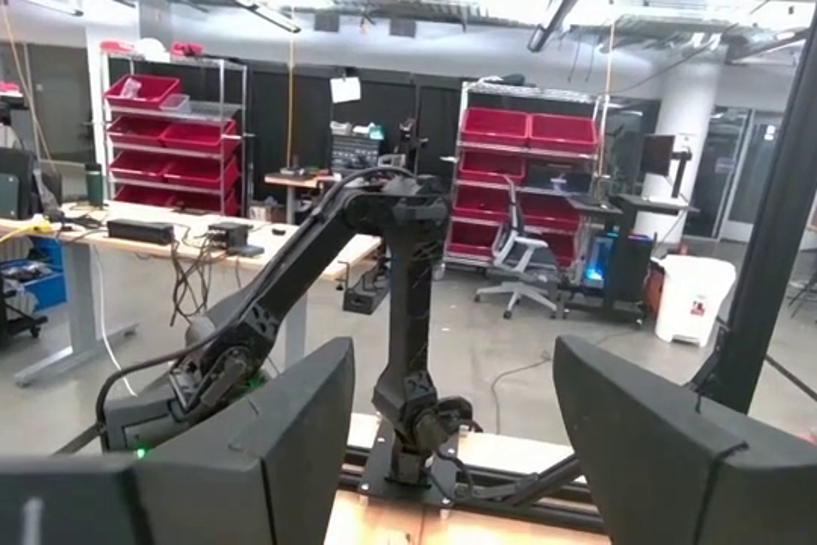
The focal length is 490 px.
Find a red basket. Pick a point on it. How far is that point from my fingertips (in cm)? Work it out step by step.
Where the fingertips would meet: pixel (459, 362), depth ≈ 11.0 cm
Red basket: pixel (492, 126), depth ≈ 437.9 cm
Forward = object depth - fingertip depth = 437.9 - 11.0 = 426.9 cm
Right of the fingertips ≈ 69.2 cm
Down from the fingertips ≈ -136.4 cm
Distance = √(forward² + right² + down²) = √(426.9² + 69.2² + (-136.4)²) = 453.5 cm
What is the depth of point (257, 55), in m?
4.886
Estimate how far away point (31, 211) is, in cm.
217.7
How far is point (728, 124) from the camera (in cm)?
452.7
